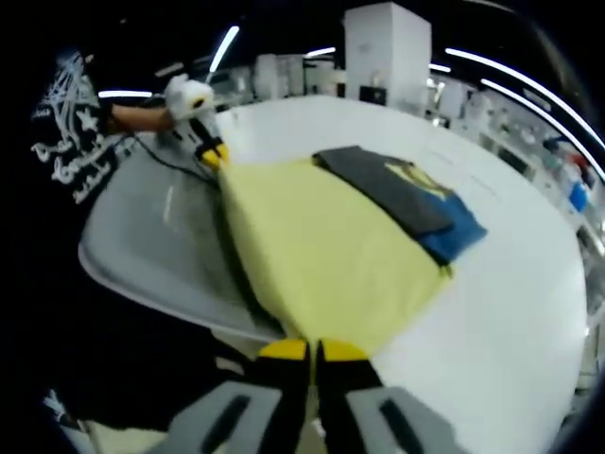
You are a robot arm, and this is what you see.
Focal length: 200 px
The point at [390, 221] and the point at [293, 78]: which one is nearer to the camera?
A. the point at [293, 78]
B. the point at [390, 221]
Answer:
B. the point at [390, 221]
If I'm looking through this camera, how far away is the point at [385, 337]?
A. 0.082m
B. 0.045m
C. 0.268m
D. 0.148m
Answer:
D. 0.148m
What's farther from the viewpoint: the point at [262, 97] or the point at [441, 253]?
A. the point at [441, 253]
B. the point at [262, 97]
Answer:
B. the point at [262, 97]
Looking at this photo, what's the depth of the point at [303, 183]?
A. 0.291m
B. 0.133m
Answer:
A. 0.291m
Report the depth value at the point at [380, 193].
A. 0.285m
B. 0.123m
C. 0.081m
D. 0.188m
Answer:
A. 0.285m
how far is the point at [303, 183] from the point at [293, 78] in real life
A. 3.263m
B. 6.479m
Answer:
B. 6.479m
